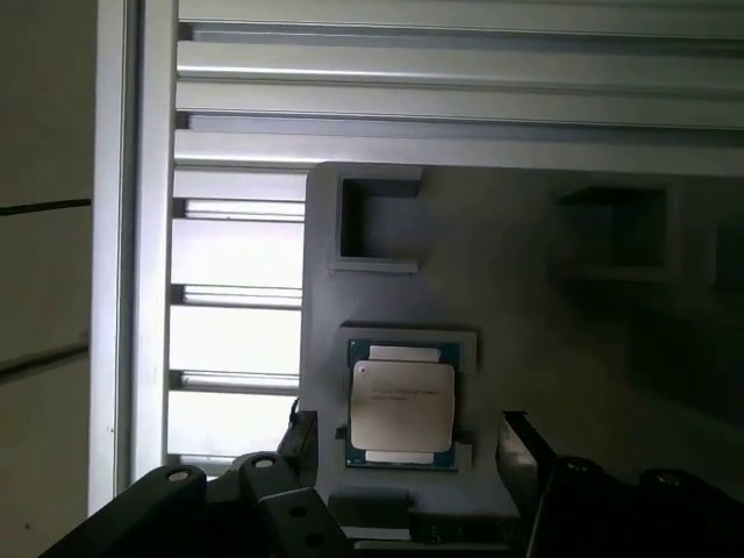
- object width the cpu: 4.3 cm.
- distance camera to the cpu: 18.8 cm.
